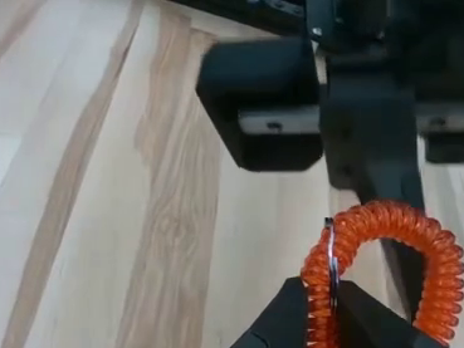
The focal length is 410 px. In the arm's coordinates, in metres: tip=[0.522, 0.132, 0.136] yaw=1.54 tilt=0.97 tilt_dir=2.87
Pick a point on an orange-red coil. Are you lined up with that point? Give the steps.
Orange-red coil: at (379, 220)
Going straight down, the gripper lands at: (321, 294)
Offset right in the picture: about 0.010 m
Offset up in the picture: about 0.015 m
Picture right, in the arm's axes = (cos(yaw), sin(yaw)) = (cos(1.54), sin(1.54)) = (0.031, 1.000)
Picture up, in the arm's axes = (-sin(yaw), cos(yaw)) = (-1.000, 0.031)
Move = offset right * picture right + offset up * picture up = 0.010 * (0.031, 1.000) + 0.015 * (-1.000, 0.031) = (-0.015, 0.010) m
New position = tip + move = (0.522, 0.132) + (-0.015, 0.010) = (0.507, 0.142) m
Length of the move = sqrt((-0.015)^2 + 0.010^2) = 0.018 m
Lined up (within 0.02 m)? 0.018 < 0.02, so yes
